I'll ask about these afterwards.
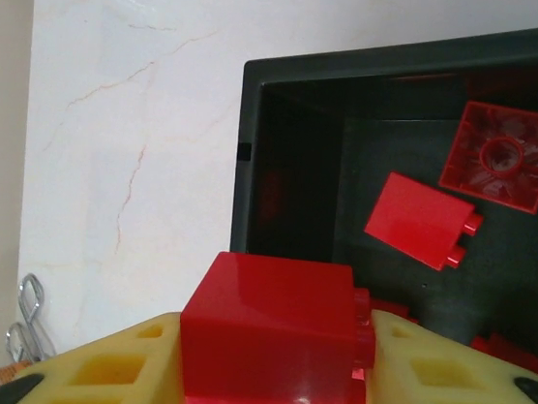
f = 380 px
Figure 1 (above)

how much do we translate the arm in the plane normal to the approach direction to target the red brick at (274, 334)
left: 0.001 metres / up: 0.013 metres
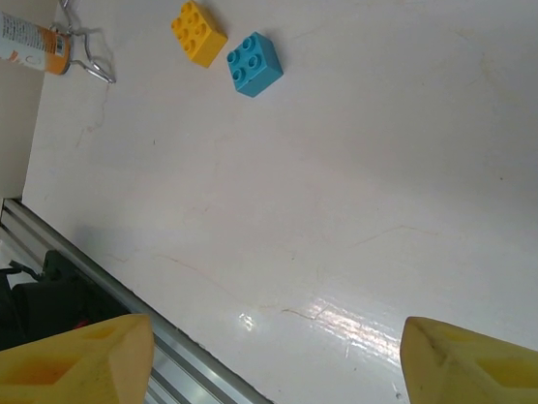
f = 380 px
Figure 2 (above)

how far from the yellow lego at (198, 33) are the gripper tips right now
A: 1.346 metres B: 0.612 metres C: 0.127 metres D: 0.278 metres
D
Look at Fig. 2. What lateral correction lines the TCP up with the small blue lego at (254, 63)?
left: 0.015 metres
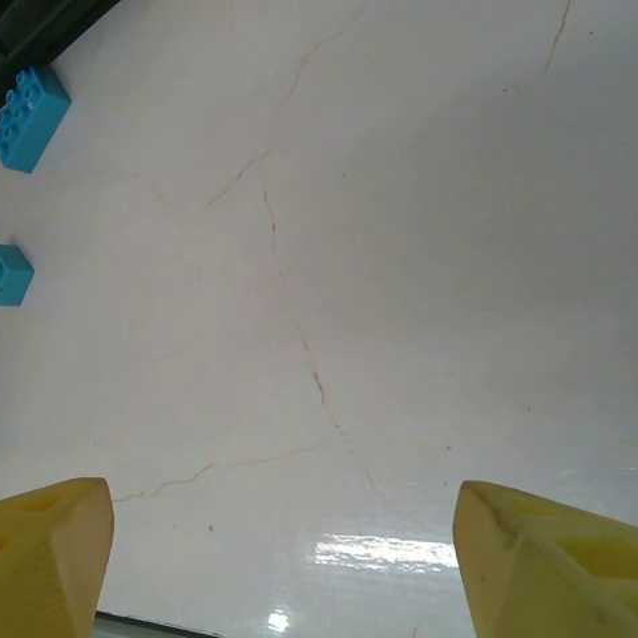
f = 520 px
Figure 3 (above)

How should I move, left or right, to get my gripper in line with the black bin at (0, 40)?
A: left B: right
A
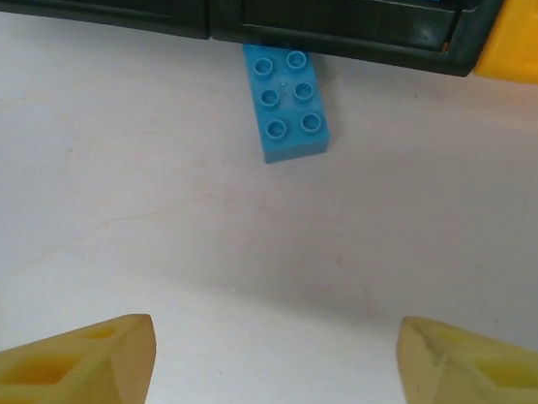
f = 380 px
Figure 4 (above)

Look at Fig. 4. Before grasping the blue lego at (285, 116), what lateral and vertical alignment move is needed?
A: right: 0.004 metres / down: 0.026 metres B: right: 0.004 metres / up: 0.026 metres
B
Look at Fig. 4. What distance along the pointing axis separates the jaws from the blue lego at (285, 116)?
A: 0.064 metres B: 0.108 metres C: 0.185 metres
B
